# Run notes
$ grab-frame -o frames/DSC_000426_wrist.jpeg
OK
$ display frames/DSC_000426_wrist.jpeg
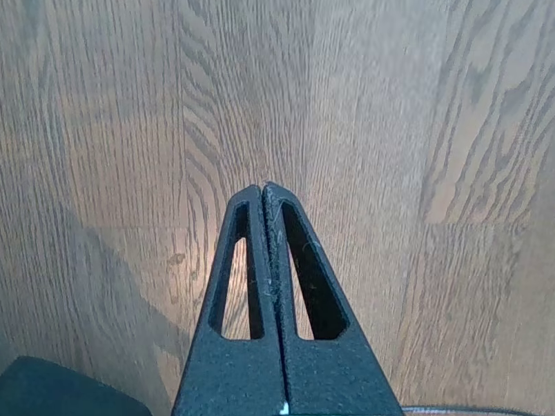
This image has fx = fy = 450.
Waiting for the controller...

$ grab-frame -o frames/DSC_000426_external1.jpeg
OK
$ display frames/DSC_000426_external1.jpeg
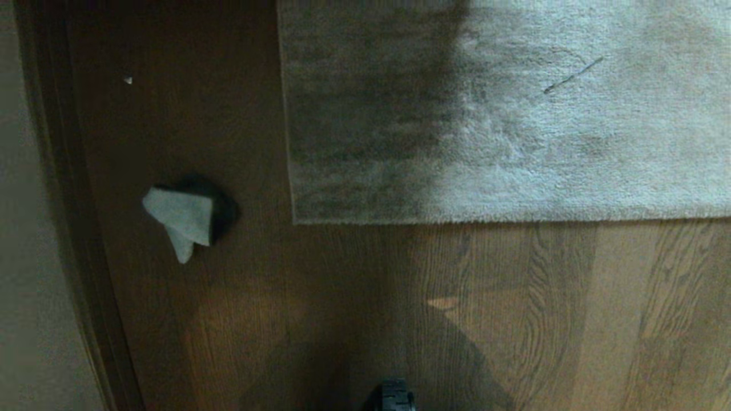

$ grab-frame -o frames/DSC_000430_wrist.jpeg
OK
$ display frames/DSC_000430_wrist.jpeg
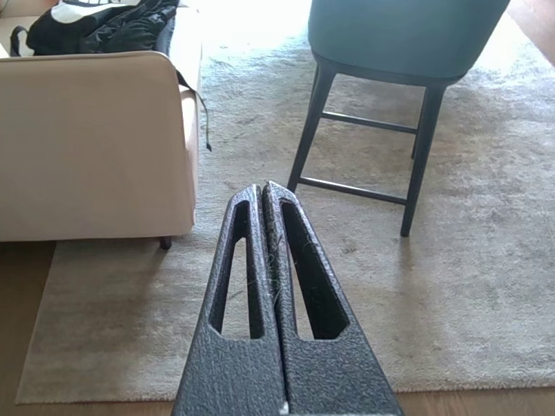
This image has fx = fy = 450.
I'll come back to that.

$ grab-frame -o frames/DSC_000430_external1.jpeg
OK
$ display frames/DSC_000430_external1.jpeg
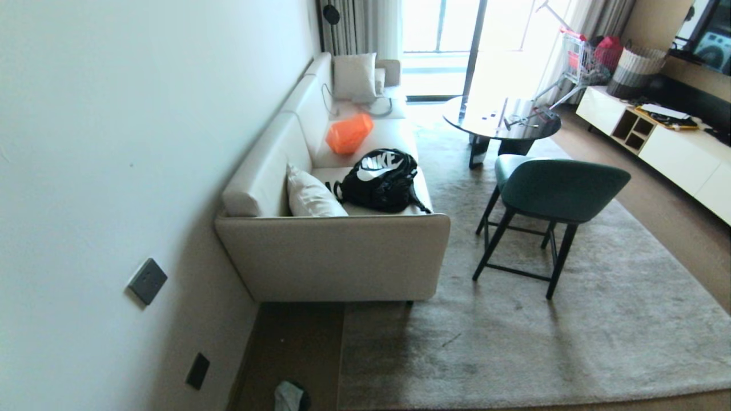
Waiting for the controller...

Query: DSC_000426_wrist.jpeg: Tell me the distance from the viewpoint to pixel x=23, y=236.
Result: 46.5 cm
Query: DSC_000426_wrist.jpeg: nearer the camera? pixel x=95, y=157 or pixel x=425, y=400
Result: pixel x=95, y=157
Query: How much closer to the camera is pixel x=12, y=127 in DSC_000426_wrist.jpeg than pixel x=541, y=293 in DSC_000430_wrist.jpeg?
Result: 88.9 cm
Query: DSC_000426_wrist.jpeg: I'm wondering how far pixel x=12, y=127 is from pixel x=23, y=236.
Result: 12.2 cm
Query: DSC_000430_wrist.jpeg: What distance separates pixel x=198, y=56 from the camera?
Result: 129.4 cm
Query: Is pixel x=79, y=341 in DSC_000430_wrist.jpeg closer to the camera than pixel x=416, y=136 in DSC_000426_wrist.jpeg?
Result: no
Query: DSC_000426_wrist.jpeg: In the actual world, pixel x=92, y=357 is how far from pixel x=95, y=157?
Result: 25.7 cm
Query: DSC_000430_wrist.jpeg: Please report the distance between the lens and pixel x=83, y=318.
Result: 113.8 cm
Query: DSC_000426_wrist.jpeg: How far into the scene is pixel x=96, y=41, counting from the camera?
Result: 40.4 cm
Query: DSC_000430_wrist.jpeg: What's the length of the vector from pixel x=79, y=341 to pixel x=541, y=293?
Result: 126.3 cm
